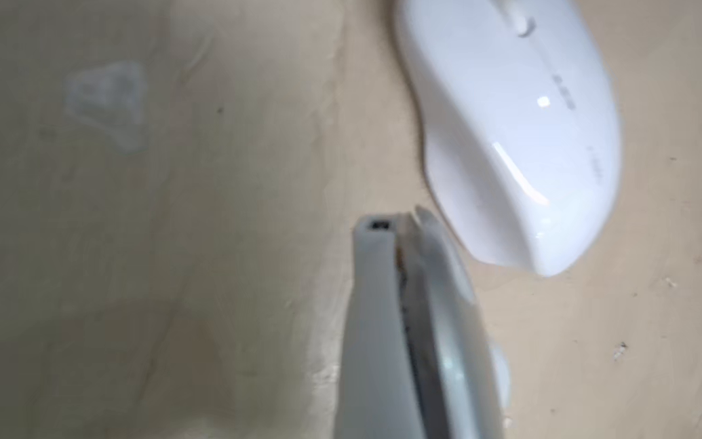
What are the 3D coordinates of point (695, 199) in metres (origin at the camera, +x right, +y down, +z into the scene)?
(0.181, -0.011, 0.216)

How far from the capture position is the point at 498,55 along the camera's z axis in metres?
0.12

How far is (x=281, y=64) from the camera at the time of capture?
4.82 inches

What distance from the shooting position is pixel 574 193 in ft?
0.43

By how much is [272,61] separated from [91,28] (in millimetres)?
35

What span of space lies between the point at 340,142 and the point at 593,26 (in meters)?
0.11

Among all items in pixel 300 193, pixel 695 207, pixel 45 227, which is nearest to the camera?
pixel 45 227

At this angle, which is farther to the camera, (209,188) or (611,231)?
(611,231)

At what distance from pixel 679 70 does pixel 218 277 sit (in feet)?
0.70

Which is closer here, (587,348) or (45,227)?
(45,227)

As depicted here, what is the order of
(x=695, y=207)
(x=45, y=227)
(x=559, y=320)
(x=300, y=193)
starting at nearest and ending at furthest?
(x=45, y=227)
(x=300, y=193)
(x=559, y=320)
(x=695, y=207)

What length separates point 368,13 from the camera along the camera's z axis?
13.1 cm

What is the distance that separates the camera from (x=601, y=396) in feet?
0.65

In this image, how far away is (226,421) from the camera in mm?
124

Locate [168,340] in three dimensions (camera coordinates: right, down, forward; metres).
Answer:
(-0.043, 0.028, 0.117)

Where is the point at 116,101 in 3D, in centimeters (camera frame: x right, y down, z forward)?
(-4.7, -2.2, 10.9)

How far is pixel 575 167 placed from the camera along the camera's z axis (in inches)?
5.17

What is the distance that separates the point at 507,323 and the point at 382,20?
4.16 inches

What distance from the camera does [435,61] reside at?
0.12 metres

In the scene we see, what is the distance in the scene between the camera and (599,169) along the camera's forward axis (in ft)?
0.45

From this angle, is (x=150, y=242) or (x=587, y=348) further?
(x=587, y=348)
